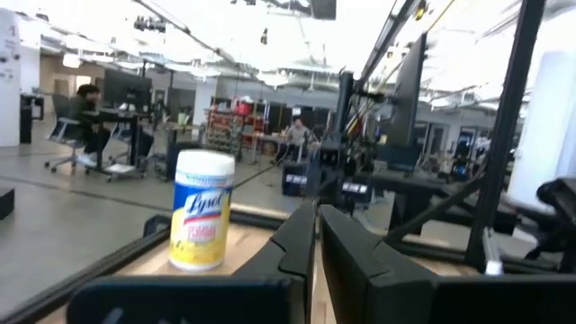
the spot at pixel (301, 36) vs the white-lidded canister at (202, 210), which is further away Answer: The spot at pixel (301, 36)
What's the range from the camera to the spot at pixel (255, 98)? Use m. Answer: Approximately 5.362 m
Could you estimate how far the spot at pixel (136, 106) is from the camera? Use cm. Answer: Approximately 394.1 cm
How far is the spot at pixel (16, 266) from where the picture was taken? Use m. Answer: Approximately 1.766 m
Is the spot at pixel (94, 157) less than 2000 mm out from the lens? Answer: No
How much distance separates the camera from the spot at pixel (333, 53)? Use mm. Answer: Approximately 5028 mm
